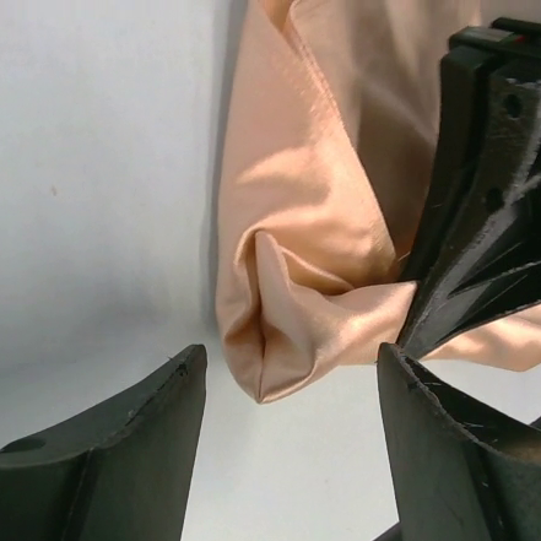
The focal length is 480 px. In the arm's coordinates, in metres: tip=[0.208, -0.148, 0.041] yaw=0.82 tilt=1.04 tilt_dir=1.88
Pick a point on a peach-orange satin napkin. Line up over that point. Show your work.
Peach-orange satin napkin: pixel (334, 109)
Spot straight below the gripper: (248, 343)
Error right in the picture ~ 0.026 m
Error up in the picture ~ 0.082 m
Picture right, in the arm's axes = (cos(yaw), sin(yaw)) = (cos(0.82), sin(0.82)) = (0.682, 0.731)
Picture up, in the arm's axes = (-sin(yaw), cos(yaw)) = (-0.731, 0.682)
Move = error right * picture right + error up * picture up = 0.026 * (0.682, 0.731) + 0.082 * (-0.731, 0.682) = (-0.042, 0.075) m
Target = tip + move = (0.208, -0.148) + (-0.042, 0.075) = (0.166, -0.073) m
Length of the move = sqrt((-0.042)**2 + 0.075**2) = 0.086 m
Lined up already (within 0.02 m)? 0.086 >= 0.02, so no
